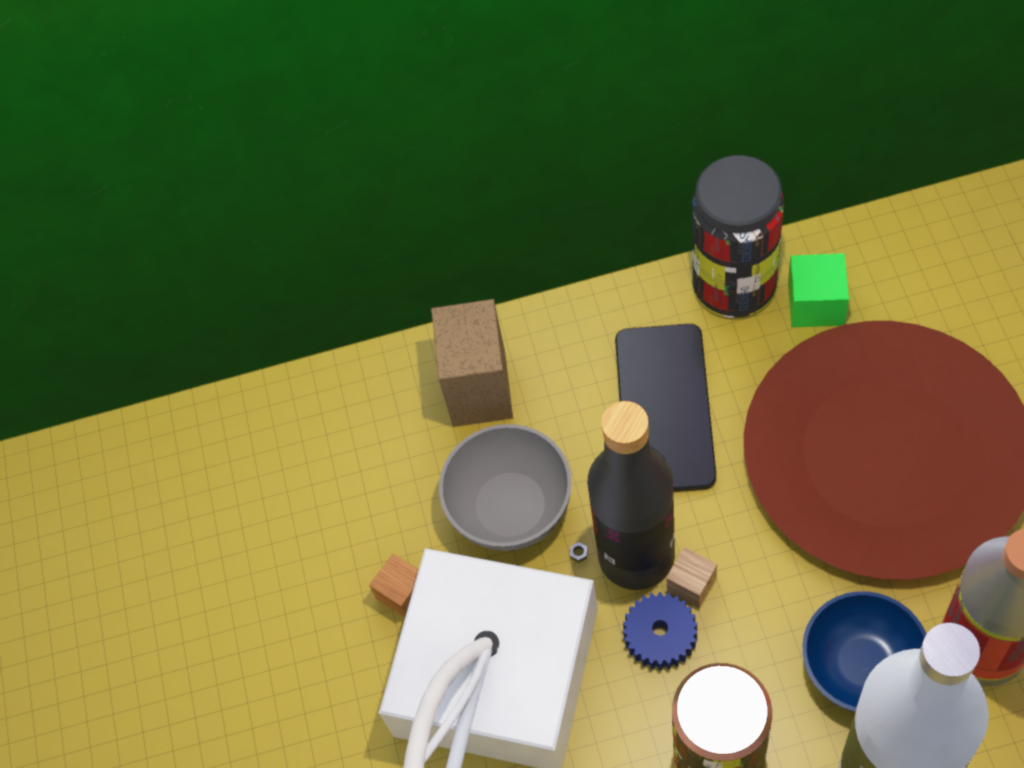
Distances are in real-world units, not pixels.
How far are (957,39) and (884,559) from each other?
0.688 meters

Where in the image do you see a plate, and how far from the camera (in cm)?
(887, 449), 123.5 cm

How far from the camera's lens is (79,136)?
1.421m

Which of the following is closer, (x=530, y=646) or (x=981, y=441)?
(x=530, y=646)

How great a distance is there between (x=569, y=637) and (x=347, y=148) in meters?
0.613

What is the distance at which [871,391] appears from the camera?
1260mm

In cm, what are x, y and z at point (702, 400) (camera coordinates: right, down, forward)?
(15.4, 1.3, 126.7)

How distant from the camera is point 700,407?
4.147 ft

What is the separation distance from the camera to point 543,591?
114.3cm

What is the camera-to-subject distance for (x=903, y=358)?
1263 millimetres

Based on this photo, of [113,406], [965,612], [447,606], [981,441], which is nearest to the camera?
[965,612]

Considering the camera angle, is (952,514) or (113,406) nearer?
(952,514)

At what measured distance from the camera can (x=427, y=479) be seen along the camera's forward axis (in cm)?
126.8

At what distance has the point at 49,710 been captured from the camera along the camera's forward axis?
121.0 centimetres

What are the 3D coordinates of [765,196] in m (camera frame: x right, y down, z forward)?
(0.193, -0.142, 1.192)

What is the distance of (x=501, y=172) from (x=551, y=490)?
49.4 centimetres

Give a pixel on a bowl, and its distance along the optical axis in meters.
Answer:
(856,642), 1.165 meters

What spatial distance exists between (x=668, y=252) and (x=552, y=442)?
671 millimetres

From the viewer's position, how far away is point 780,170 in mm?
1757
